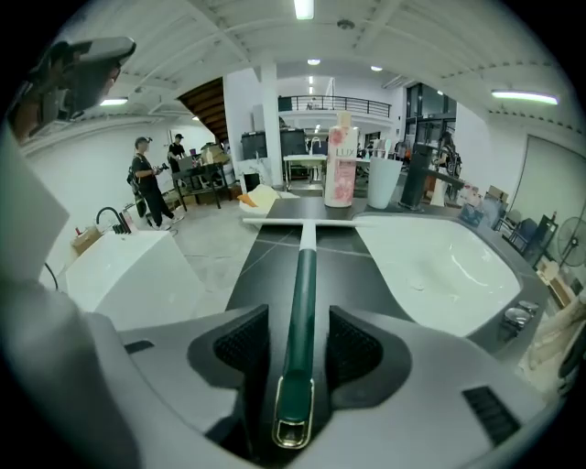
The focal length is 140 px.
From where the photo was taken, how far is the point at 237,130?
2462 millimetres

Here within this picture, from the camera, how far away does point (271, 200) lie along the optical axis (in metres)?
1.91

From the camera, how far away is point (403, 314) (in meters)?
0.11

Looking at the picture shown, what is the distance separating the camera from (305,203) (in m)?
0.36

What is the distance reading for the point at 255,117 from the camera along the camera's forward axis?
288.6cm

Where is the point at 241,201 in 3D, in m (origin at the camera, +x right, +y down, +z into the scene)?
(-0.766, -0.501, 1.865)

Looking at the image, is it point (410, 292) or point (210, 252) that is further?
point (210, 252)

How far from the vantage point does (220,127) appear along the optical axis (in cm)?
322.8

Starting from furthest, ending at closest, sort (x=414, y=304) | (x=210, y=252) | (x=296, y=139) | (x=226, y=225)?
(x=296, y=139)
(x=226, y=225)
(x=210, y=252)
(x=414, y=304)

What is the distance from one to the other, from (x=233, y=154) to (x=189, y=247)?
7.061 ft

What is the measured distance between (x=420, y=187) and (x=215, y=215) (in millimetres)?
2666

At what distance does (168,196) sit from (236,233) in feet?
9.73

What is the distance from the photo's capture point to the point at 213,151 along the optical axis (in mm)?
2394

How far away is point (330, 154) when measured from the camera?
27.5 cm

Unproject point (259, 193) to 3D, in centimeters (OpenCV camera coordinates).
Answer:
(-52.0, -62.3, 194.4)

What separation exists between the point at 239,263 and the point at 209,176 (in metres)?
1.99

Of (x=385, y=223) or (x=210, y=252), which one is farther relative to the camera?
(x=210, y=252)

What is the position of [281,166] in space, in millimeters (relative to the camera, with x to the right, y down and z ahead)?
(-269, -1392, 2571)

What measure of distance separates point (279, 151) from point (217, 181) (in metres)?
1.54

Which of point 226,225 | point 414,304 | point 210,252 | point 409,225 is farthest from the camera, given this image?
point 226,225

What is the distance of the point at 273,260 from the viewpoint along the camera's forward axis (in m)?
0.19

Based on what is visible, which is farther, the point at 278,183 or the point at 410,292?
the point at 278,183

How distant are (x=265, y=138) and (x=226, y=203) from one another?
1.54 meters
